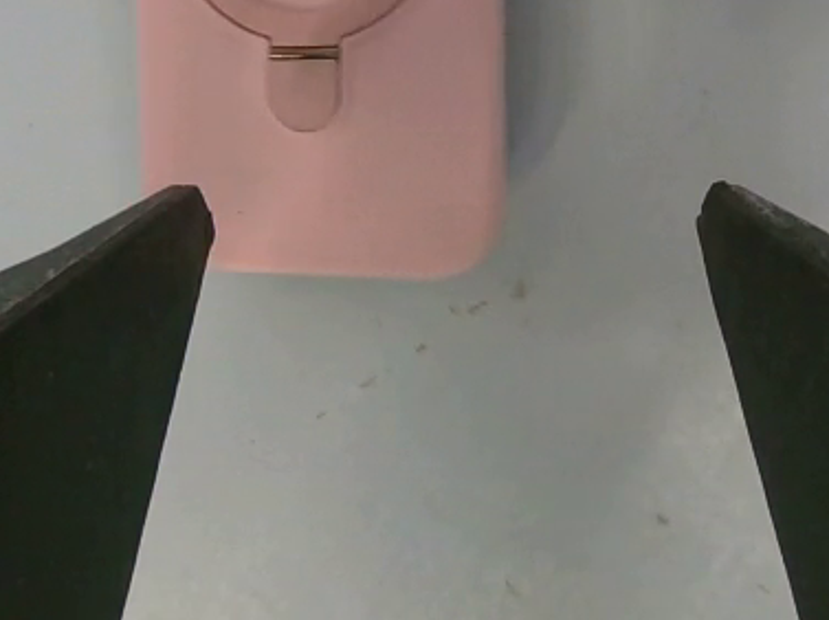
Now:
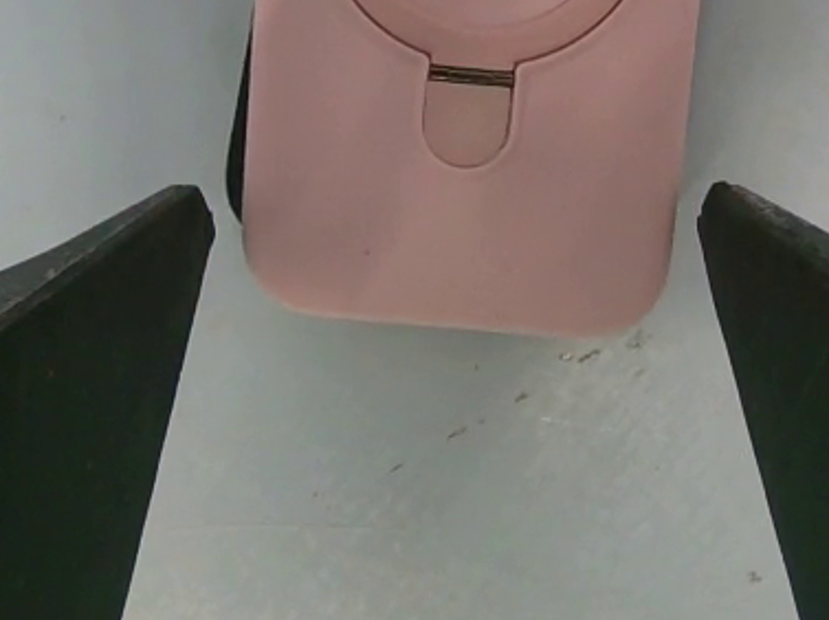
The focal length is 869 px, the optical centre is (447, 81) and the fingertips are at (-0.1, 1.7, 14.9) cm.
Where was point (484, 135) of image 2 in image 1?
[319, 102]
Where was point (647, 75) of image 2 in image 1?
[455, 37]
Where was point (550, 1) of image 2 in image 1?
out of view
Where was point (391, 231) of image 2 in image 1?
[257, 192]
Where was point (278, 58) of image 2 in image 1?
[153, 53]
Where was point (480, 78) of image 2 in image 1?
[311, 53]
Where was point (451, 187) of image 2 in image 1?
[298, 150]
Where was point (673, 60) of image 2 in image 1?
[477, 21]
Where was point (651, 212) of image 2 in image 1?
[478, 161]
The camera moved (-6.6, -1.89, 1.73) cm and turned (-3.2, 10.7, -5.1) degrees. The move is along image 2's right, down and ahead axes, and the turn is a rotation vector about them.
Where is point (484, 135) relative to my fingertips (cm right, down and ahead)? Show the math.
Same point in image 1: (319, 102)
Lens distortion: small
Without the rotation = (319, 102) rotated by (3.2, -10.7, 5.1) degrees = (147, 34)
Shift in x = 147 − 484 = -337 px
Pixels from centre = 147 − 447 = -300 px
Depth = (focal length × move right − pixels from centre × move ahead) ÷ shift = (869 × (-6.6) − (-300) × 1.73) ÷ (-337) = (-5735.4 − (-519)) ÷ (-337) = -5216.4 ÷ (-337) = 15.5 cm
Right of the camera = (x − centre x) × depth ÷ focal length = (484 − 447) × 15.5 ÷ 869 = 0.7 cm
Down from the camera = (y − centre y) × depth ÷ focal length = (135 − 81) × 15.5 ÷ 869 = 1.0 cm
Offset = (right, down, depth) − fingertips = (0.7, 1.0, 15.5) − (-0.1, 1.7, 14.9) = (0.8, -0.7, 0.6) cm
Would the fingertips close on that exact spot? maybe
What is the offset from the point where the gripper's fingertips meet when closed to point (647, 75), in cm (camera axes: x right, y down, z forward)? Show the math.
Same point in image 1: (455, 37)
Lens distortion: small
Without the rotation = (455, 37) rotated by (3.2, -10.7, 5.1) degrees = (297, -19)
Shift in x = 297 − 647 = -350 px
Pixels from centre = 297 − 447 = -150 px
Depth = (focal length × move right − pixels from centre × move ahead) ÷ shift = (869 × (-6.6) − (-150) × 1.73) ÷ (-350) = (-5735.4 − (-259.5)) ÷ (-350) = -5475.9 ÷ (-350) = 15.6 cm
Right of the camera = (x − centre x) × depth ÷ focal length = (647 − 447) × 15.6 ÷ 869 = 3.6 cm
Down from the camera = (y − centre y) × depth ÷ focal length = (75 − 81) × 15.6 ÷ 869 = -0.1 cm
Offset = (right, down, depth) − fingertips = (3.6, -0.1, 15.6) − (-0.1, 1.7, 14.9) = (3.7, -1.8, 0.7) cm
Would the fingertips close on that exact spot? no
